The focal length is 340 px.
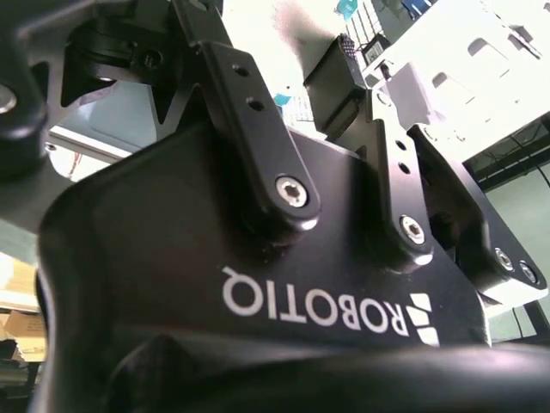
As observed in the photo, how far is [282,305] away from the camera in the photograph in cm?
6.8

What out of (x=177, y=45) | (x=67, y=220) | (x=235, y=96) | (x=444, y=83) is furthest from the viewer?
(x=444, y=83)

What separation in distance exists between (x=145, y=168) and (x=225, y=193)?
1.8 cm

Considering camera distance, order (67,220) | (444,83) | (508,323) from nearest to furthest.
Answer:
(67,220) < (444,83) < (508,323)

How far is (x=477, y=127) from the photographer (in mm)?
441

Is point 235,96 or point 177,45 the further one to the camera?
point 177,45

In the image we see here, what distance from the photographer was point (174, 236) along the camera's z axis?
0.066m

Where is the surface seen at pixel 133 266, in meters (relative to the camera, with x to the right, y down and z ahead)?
(-0.024, 0.011, 0.059)

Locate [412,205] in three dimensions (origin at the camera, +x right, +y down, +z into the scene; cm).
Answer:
(3.9, 0.0, 9.5)

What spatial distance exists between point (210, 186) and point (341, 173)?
0.042m

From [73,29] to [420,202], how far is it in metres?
0.111

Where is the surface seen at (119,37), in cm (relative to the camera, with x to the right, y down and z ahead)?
(-4.9, -5.4, 10.8)

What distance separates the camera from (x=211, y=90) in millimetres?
89

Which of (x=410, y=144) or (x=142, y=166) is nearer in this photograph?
(x=142, y=166)

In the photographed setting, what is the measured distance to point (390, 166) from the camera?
0.101 m

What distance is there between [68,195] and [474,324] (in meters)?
0.102

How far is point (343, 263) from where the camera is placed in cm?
8.1

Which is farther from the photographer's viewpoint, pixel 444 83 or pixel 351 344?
pixel 444 83

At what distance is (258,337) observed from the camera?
0.203 feet

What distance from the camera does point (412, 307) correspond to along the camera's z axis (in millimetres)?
83

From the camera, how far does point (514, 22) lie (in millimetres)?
325

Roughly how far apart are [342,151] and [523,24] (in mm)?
349

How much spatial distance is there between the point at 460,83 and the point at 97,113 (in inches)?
17.12
